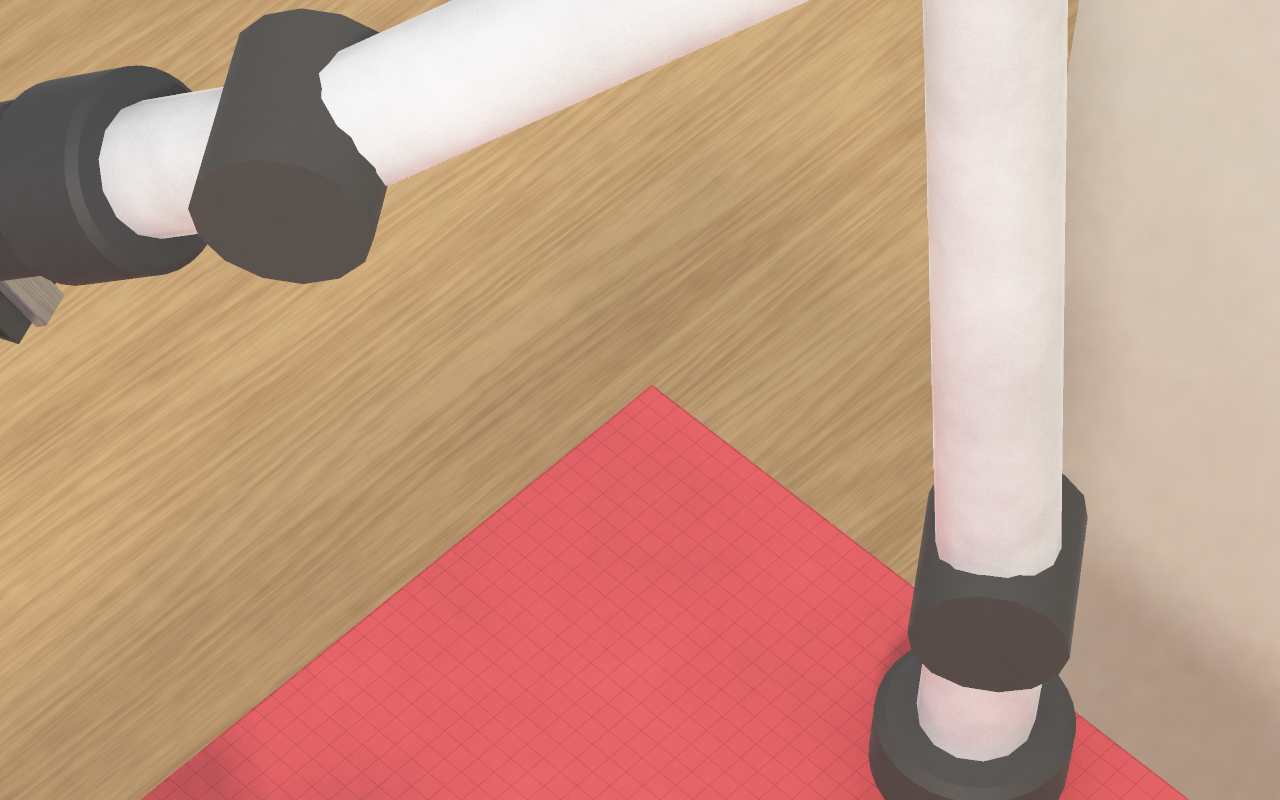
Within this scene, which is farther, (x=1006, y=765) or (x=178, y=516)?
(x=178, y=516)

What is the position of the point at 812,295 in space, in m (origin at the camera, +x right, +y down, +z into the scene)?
(0.106, -0.064, 2.806)

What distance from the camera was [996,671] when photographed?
161.5cm

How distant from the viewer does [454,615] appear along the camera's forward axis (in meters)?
1.752

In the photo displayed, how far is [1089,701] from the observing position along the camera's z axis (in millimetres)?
2284

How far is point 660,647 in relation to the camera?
5.728 ft

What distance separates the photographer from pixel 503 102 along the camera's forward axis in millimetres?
1367

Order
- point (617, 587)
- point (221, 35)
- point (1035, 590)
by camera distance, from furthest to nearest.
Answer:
1. point (221, 35)
2. point (617, 587)
3. point (1035, 590)

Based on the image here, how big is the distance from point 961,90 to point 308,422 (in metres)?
1.375

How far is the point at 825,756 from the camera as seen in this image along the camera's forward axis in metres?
1.718

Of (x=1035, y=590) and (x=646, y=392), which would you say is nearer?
(x=1035, y=590)

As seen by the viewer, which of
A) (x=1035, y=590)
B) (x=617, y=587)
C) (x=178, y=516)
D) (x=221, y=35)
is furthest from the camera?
(x=221, y=35)

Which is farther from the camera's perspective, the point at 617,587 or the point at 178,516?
the point at 178,516

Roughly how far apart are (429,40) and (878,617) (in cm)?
46.0

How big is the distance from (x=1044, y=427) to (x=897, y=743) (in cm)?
19.5

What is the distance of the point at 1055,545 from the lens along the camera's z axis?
62.69 inches

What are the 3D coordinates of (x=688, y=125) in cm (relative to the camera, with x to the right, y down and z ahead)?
(3.1, -17.3, 288.7)

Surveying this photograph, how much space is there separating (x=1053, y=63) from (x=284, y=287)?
144.4 centimetres

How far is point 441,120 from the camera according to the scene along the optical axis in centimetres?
137.1

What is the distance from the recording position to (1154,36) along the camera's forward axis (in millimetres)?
1927

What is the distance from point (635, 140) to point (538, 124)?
6.2cm

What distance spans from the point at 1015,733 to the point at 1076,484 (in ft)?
1.694

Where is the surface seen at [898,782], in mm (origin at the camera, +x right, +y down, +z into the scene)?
(95, 141, 1684)
